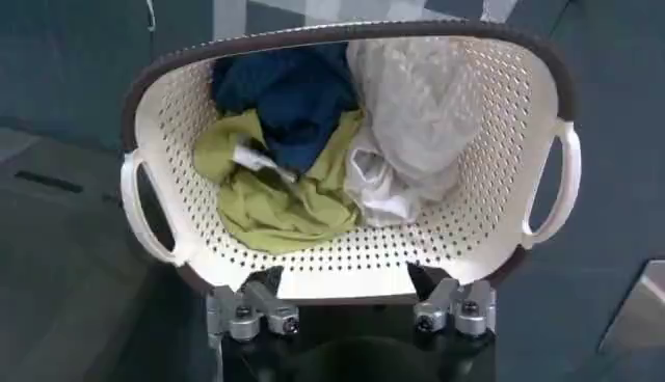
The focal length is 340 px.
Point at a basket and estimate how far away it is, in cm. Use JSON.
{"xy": [464, 237], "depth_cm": 44.5}
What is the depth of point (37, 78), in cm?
51.6
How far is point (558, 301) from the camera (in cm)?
71.5
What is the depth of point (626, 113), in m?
0.53
